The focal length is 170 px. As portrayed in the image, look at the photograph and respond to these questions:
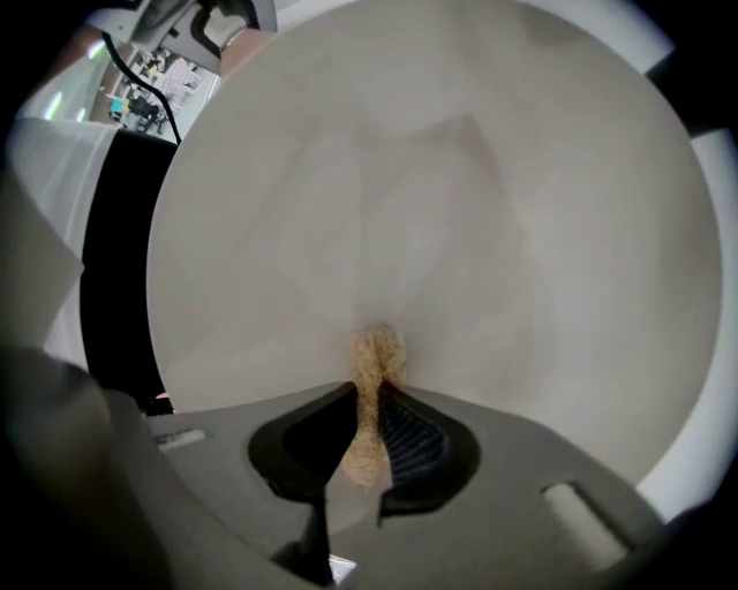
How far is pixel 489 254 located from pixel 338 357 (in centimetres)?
10.8

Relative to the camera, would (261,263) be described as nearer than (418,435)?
No

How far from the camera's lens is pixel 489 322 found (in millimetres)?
87

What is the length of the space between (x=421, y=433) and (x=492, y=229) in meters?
0.110

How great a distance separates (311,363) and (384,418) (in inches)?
2.29

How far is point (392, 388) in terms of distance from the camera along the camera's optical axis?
0.098 metres

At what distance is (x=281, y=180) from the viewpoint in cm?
10.1

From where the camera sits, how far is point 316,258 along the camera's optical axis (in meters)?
0.106

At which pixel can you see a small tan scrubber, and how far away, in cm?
(371,376), 10.8 cm

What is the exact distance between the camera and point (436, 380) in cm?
9.1

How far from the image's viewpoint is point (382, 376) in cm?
10.9

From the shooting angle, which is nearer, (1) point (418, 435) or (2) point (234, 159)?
(1) point (418, 435)

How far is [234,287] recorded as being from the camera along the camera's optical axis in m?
0.106

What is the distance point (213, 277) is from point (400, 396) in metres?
0.149

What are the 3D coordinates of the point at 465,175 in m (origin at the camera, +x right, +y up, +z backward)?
(0.057, 0.071, -0.085)

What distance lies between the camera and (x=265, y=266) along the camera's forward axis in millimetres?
107

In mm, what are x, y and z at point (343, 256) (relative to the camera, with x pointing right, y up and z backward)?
(-17, 24, -105)
